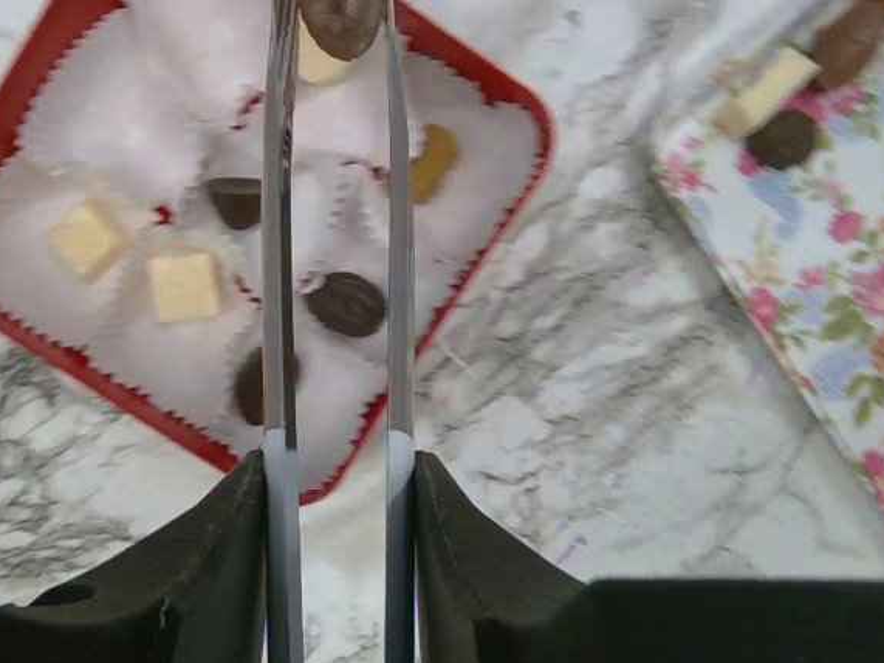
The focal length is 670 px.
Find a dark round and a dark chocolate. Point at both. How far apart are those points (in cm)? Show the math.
Dark round: pixel (782, 143), depth ~ 28.9 cm
Dark chocolate: pixel (236, 192), depth ~ 28.2 cm
Offset in the image plane ~ 23.7 cm
Depth offset = 28.9 - 28.2 = 0.7 cm
Total distance = sqrt(offset in the image plane**2 + depth offset**2) = sqrt(23.7**2 + 0.7**2) = 23.7 cm
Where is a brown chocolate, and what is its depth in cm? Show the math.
Pixel: (349, 305)
Edges: (326, 281), (375, 330)
Span in pixels = sqrt((375 - 326)**2 + (330 - 281)**2) = 69 px
Actual span ~ 3.0 cm
Distance from the camera = focal length * actual span / span in pixels = 670 * 3.0 / 69 = 29.1 cm
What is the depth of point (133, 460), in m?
0.312
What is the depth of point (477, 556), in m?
0.087
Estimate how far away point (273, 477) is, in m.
0.124
